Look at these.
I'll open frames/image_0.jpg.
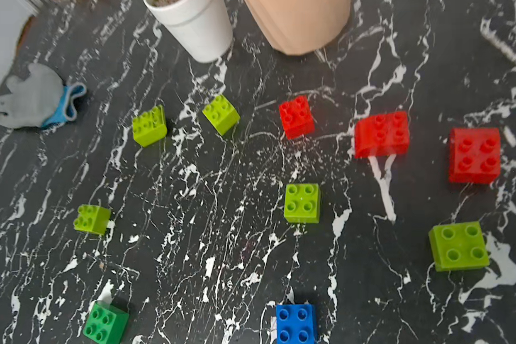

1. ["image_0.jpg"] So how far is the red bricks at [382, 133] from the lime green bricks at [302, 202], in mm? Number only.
94
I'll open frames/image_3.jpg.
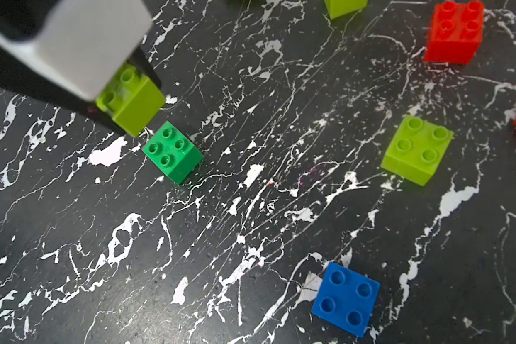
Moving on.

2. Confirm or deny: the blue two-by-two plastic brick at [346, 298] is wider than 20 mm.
Yes.
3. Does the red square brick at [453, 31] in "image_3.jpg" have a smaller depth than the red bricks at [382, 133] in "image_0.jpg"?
Yes.
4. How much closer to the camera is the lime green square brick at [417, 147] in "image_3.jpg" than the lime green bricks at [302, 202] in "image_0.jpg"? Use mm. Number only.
86
